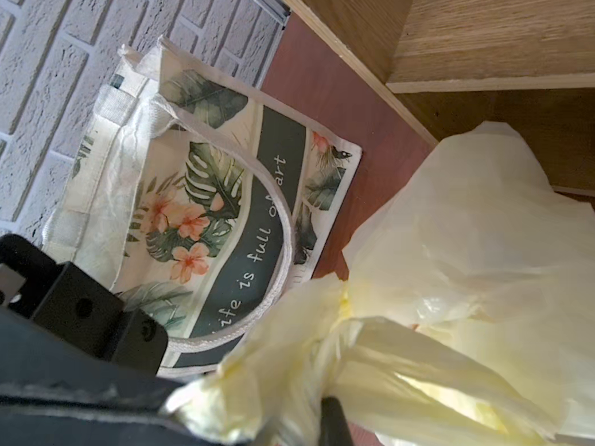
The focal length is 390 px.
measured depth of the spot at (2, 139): 55.7cm.
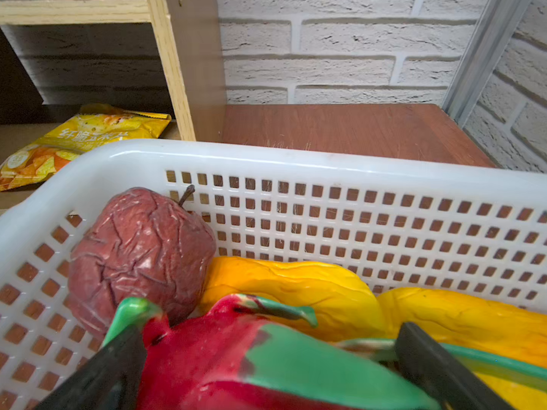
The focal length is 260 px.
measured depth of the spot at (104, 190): 15.1cm.
